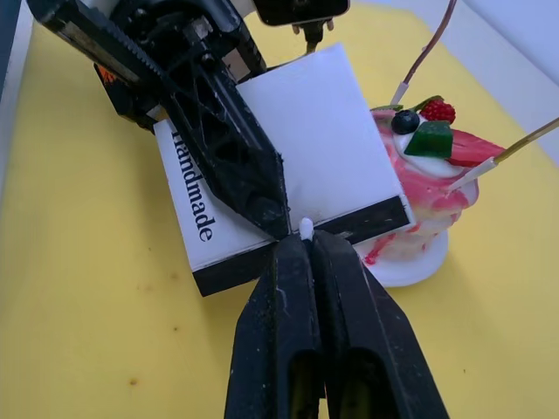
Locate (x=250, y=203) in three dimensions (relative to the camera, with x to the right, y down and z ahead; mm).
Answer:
(-11, -1, 121)

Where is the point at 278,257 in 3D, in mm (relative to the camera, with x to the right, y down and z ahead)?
(0, 12, 78)

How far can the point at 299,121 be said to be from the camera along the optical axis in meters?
0.13

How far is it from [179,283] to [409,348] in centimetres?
14.5

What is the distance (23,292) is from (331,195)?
0.508 ft

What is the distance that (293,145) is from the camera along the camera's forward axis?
0.411ft

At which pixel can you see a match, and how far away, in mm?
(306, 230), 96 mm

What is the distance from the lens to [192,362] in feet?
0.54

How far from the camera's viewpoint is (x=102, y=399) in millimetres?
145

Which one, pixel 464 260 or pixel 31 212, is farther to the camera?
pixel 464 260

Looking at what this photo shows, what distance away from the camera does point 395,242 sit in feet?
0.65

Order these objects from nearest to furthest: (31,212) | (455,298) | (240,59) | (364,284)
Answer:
(364,284)
(240,59)
(31,212)
(455,298)

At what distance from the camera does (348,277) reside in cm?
7.2

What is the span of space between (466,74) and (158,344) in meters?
0.51

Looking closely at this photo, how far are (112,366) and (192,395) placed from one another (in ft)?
0.13

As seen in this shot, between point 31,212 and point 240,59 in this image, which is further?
point 31,212

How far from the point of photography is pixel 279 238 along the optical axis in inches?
4.66

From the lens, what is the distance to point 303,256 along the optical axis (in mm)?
79
